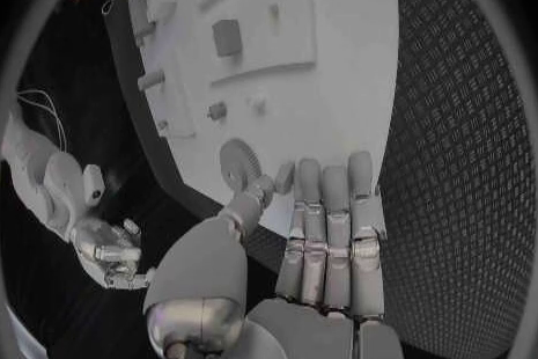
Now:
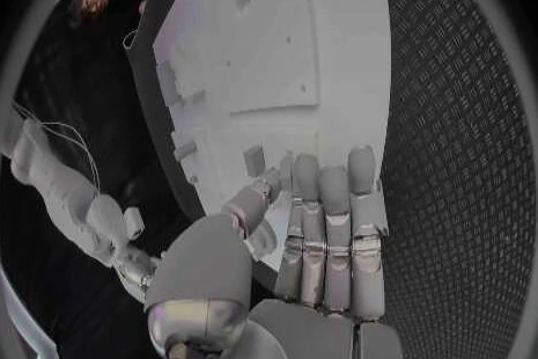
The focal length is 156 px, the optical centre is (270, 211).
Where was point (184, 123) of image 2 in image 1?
[153, 56]
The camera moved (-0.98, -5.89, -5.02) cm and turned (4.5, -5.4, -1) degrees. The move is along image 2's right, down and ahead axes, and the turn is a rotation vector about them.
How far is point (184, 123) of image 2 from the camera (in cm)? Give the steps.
In image 1: (153, 56)
Lens distortion: too large to triangulate
Depth ≈ 24.5 cm
